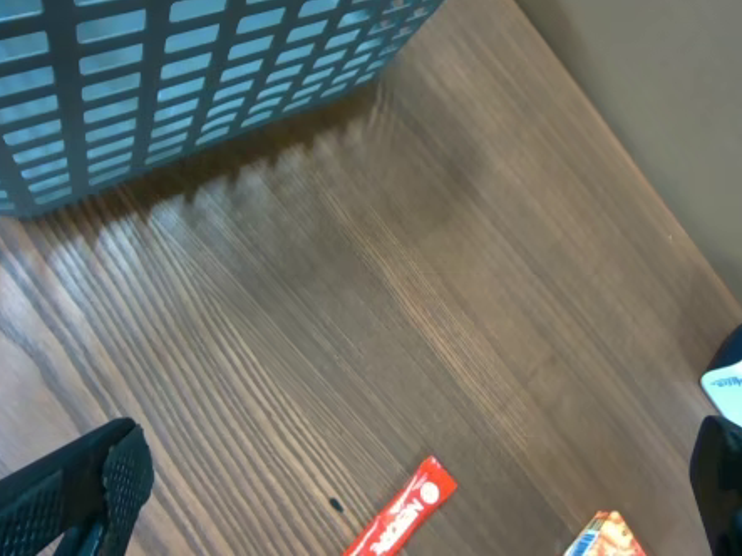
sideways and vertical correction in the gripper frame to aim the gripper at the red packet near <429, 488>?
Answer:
It's 0.7 centimetres to the right and 27.2 centimetres down.
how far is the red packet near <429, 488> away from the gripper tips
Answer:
Estimated at 35.3 centimetres.
